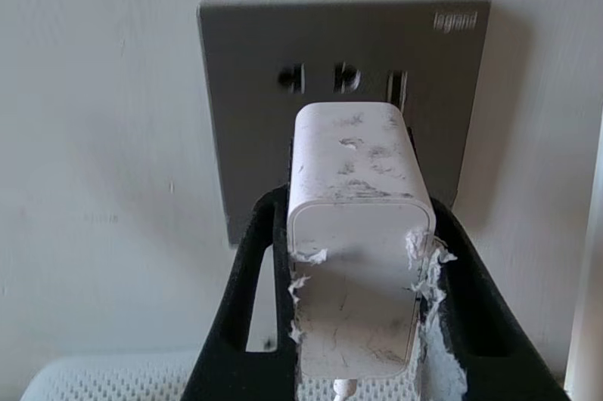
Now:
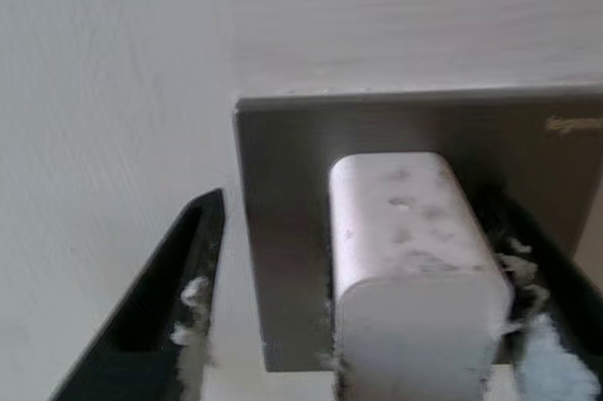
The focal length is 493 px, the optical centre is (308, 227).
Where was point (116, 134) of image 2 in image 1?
[104, 37]
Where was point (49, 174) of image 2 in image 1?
[49, 74]
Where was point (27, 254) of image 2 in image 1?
[30, 150]
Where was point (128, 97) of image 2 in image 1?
[113, 4]
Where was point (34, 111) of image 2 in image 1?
[37, 18]
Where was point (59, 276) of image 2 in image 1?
[57, 170]
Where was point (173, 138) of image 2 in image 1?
[150, 39]
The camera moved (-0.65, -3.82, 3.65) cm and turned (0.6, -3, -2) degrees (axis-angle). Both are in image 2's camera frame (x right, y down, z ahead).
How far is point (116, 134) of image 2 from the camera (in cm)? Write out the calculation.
Same point in image 1: (104, 37)
Lens distortion: small
Corrected for the turn = (104, 37) rotated by (-0.6, 3, 2) degrees = (141, 40)
Shift in y = 40 - 134 = -94 px
Pixels from centre = 40 - 227 = -187 px
Depth = (focal length * move down - pixels from centre * move ahead) / shift = (493 * (-3.82) - (-187) * 3.65) / (-94) = (-1883.26 - (-682.55)) / (-94) = -1200.71 / (-94) = 12.8 cm
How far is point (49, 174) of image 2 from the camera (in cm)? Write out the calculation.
Same point in image 1: (49, 74)
Lens distortion: small
Corrected for the turn = (49, 74) rotated by (-0.6, 3, 2) degrees = (87, 75)
Shift in y = 75 - 174 = -99 px
Pixels from centre = 75 - 227 = -152 px
Depth = (focal length * move down - pixels from centre * move ahead) / shift = (493 * (-3.82) - (-152) * 3.65) / (-99) = (-1883.26 - (-554.8)) / (-99) = -1328.46 / (-99) = 13.4 cm
